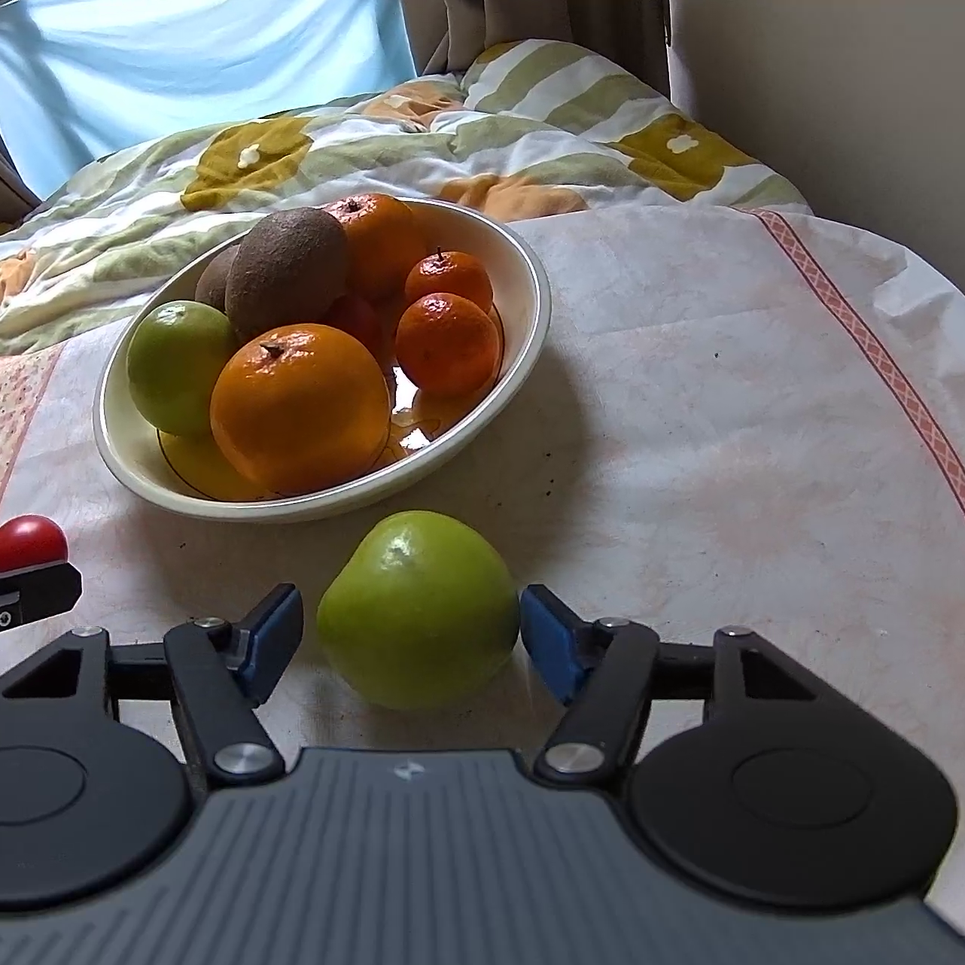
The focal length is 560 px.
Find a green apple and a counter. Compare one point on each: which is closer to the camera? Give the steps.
Green apple: pixel (418, 610), depth ≈ 11.5 cm
Counter: pixel (738, 422), depth ≈ 19.5 cm
Comparison: 11.5 < 19.5
Closer: green apple
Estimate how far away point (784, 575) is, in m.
0.155
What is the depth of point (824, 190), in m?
0.679
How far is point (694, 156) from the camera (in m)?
0.631
